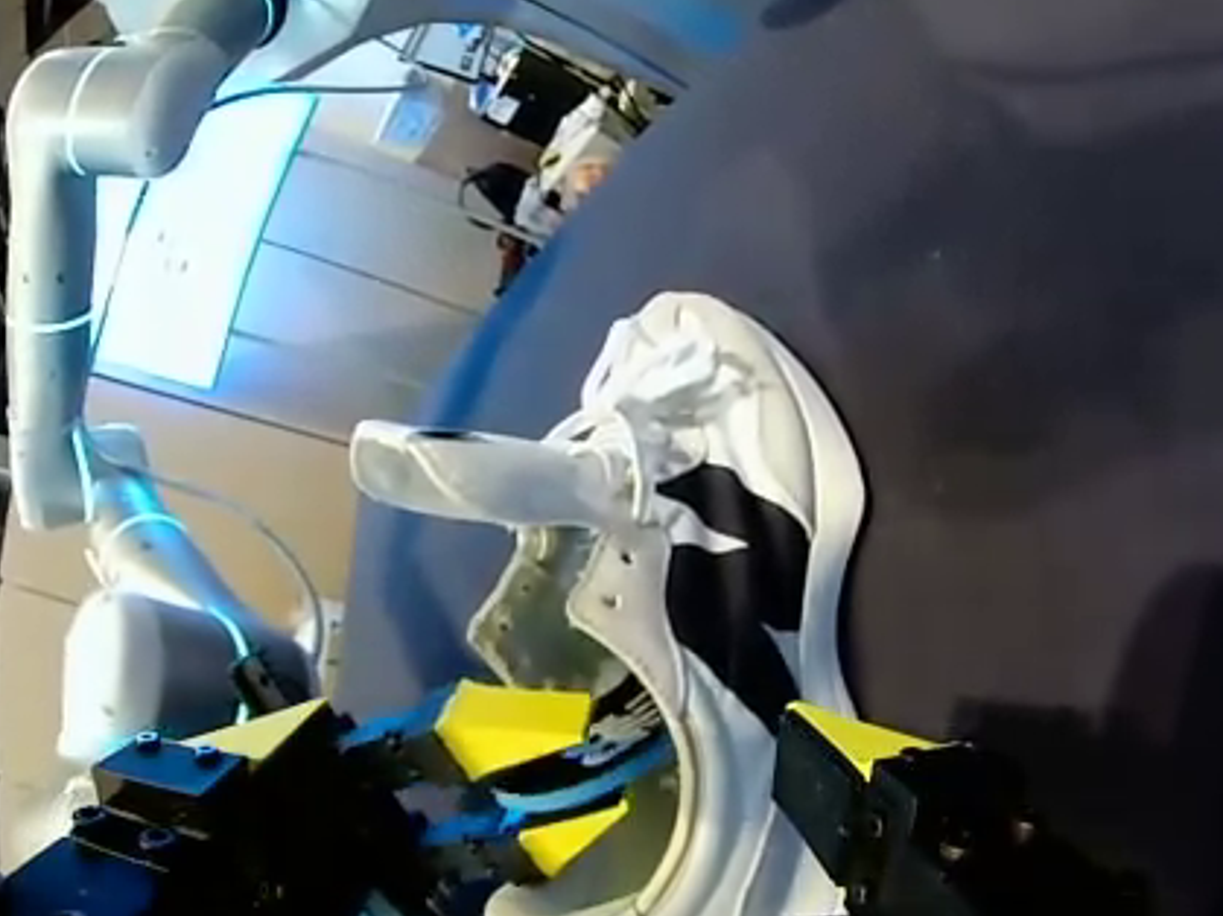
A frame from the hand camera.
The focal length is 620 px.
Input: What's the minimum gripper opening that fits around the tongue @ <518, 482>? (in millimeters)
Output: 24 millimeters
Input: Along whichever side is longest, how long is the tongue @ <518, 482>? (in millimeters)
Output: 84 millimeters
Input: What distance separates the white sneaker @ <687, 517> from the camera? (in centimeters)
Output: 19.5 centimeters
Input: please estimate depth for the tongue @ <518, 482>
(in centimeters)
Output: 17.6 centimeters
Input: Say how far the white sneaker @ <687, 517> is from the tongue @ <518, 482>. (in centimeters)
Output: 5.7 centimeters
